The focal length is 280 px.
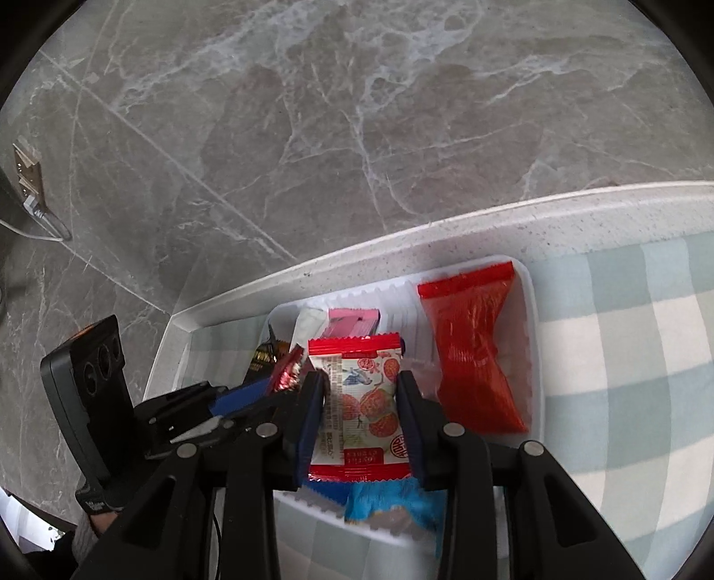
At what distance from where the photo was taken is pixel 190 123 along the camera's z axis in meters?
0.128

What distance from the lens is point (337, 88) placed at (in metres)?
0.109

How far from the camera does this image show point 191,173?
0.557 feet

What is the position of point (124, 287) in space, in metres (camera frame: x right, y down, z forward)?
(-0.511, -0.046, 0.437)

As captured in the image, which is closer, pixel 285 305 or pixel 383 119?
pixel 383 119

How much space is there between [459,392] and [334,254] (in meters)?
0.159

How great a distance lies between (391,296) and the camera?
226mm

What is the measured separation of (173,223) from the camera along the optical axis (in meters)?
0.231

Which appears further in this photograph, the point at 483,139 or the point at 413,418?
the point at 483,139

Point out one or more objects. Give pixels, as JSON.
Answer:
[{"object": "checked cloth", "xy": [625, 357]}]

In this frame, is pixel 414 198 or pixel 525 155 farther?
pixel 414 198

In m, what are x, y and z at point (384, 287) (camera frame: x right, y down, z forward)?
(0.022, -0.018, 0.225)

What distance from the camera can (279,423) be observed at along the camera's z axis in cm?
8.1

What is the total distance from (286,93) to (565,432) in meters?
0.254

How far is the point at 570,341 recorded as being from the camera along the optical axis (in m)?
0.140

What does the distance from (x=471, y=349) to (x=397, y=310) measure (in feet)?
0.315

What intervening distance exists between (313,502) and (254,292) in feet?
0.775

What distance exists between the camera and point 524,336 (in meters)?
0.142
